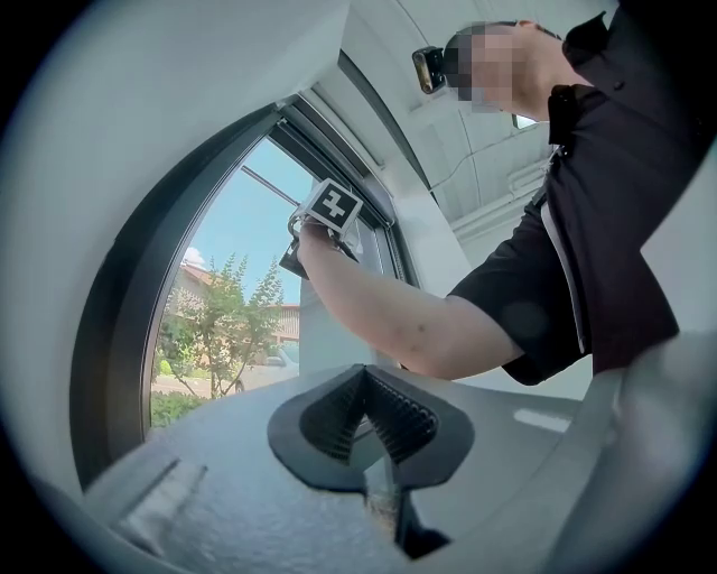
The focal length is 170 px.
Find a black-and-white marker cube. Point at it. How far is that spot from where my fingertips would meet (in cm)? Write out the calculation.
Where the fingertips would meet: at (372, 361), depth ≈ 11.0 cm
Black-and-white marker cube: at (334, 206), depth ≈ 22.7 cm
Forward = object depth − fingertip depth = 22.7 − 11.0 = 11.7 cm
Right of the fingertips ≈ -4.6 cm
Down from the fingertips ≈ -16.3 cm
Distance = √(forward² + right² + down²) = √(11.7² + (-4.6)² + (-16.3)²) = 20.6 cm
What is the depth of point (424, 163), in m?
1.280
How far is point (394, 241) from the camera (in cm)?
79.8
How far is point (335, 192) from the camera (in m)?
0.226
